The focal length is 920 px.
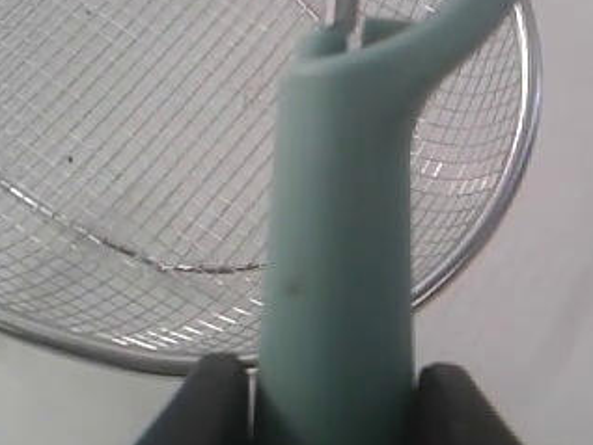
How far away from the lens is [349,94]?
111 mm

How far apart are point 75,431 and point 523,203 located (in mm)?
168

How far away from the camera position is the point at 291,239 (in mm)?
111

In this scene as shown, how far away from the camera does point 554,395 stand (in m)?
0.297

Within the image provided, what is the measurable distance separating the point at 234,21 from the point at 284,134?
240 millimetres

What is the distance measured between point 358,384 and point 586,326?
8.62 inches

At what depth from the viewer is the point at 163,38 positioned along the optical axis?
344 mm

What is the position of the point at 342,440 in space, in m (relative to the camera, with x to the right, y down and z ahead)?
(0.005, 0.023, 0.099)

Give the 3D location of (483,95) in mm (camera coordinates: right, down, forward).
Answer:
(59, -40, 285)

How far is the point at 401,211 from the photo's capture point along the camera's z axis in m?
0.113

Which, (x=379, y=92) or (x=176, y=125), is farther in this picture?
(x=176, y=125)

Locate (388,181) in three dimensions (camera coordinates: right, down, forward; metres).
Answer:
(0.011, -0.005, 0.111)

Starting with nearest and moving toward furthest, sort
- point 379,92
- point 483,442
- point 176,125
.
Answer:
1. point 483,442
2. point 379,92
3. point 176,125

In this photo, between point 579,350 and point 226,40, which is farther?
point 226,40

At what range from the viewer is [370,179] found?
4.33 inches

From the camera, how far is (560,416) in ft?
0.967

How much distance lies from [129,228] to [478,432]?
0.238 meters

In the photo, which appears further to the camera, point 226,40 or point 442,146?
point 226,40

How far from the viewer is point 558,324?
30.4cm

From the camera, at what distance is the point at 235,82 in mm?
336

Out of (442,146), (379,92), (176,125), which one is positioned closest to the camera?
(379,92)

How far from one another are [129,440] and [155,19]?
154 mm

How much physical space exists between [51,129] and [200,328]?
93 millimetres
